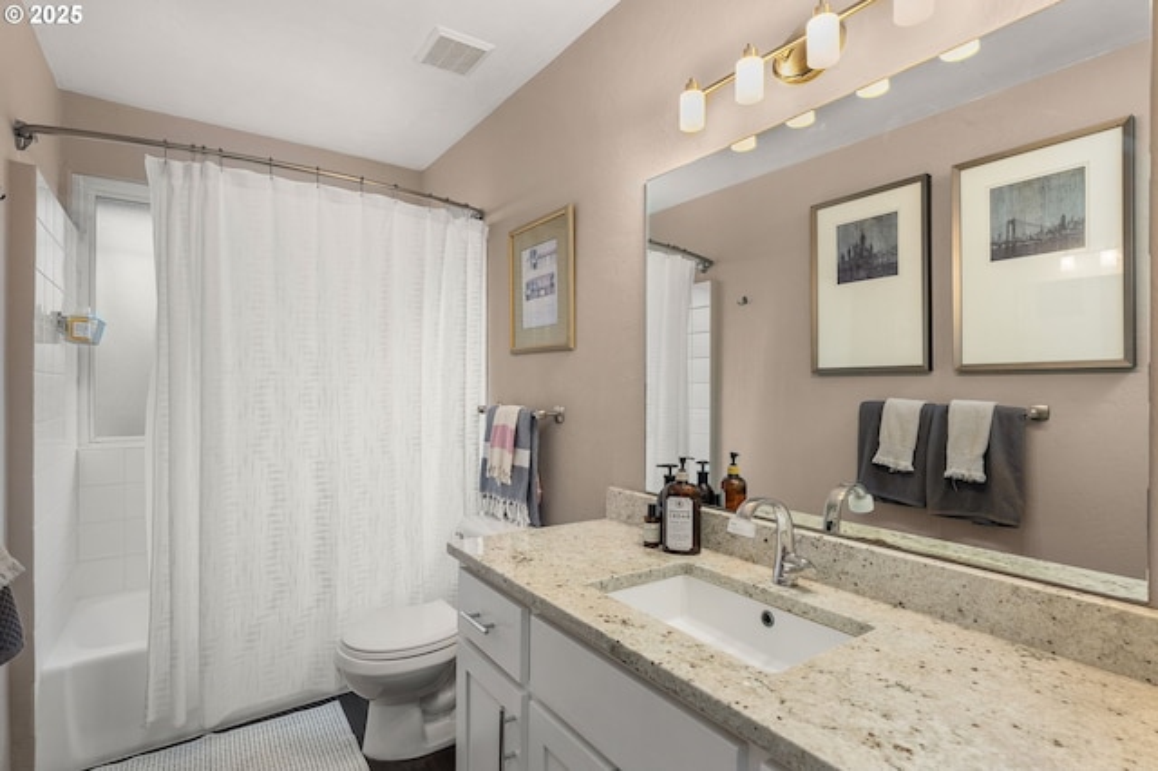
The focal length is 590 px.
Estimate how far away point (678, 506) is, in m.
1.483
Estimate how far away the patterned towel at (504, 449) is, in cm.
232.8
